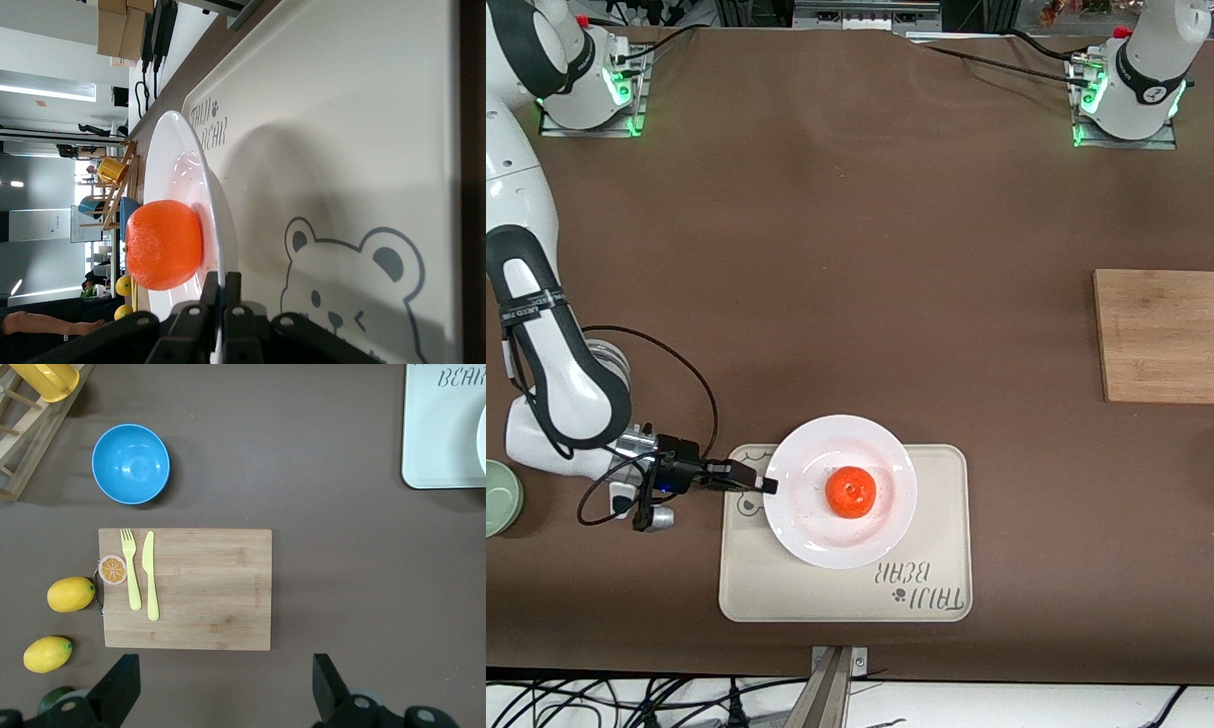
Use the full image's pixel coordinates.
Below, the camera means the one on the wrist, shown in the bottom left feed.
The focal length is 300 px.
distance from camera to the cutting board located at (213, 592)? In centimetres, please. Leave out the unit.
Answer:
56.6
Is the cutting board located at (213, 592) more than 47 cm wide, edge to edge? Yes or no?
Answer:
no
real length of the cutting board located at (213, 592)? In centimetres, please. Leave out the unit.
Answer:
34.2
